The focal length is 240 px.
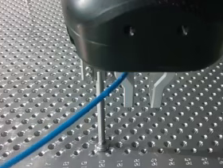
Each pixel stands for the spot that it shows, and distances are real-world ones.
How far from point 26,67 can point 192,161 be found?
295mm

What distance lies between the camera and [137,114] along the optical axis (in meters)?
0.335

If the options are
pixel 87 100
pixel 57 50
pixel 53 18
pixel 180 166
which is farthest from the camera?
pixel 53 18

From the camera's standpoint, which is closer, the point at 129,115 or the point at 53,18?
the point at 129,115

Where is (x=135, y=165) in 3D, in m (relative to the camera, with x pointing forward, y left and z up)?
(0.270, -0.027, -0.092)

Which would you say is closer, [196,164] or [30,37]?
[196,164]

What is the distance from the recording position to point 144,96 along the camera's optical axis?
1.178ft

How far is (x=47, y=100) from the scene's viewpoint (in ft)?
1.168

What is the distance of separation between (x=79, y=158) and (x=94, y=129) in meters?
0.044

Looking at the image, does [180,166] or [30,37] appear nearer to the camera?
[180,166]

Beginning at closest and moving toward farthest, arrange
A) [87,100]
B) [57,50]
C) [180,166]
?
1. [180,166]
2. [87,100]
3. [57,50]

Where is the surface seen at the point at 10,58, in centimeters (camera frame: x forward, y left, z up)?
(43.0, 17.3, 4.3)

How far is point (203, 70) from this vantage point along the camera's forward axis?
412mm

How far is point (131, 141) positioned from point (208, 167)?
94mm

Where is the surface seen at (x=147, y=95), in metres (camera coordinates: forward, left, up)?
(0.365, -0.055, -0.018)

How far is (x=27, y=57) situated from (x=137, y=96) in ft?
0.697

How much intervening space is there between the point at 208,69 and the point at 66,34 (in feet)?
0.934

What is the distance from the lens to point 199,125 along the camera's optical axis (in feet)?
1.052

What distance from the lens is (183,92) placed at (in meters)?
0.367

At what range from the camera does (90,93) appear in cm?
36.4

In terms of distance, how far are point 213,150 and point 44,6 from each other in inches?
19.90

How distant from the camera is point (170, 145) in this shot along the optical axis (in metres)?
0.292

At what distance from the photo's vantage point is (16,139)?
0.298m
